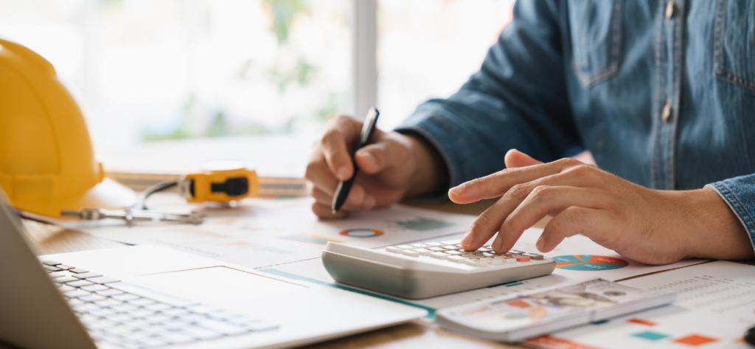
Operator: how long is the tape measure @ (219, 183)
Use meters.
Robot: 0.084 meters
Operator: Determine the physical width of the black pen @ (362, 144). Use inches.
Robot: 0.5 inches
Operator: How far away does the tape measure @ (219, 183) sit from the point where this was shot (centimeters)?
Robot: 89.9 centimeters
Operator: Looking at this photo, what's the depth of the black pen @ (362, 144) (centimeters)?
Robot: 83.2 centimeters
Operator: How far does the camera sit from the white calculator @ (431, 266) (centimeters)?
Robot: 53.6 centimeters
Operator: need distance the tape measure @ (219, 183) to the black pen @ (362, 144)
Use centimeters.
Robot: 16.8 centimeters
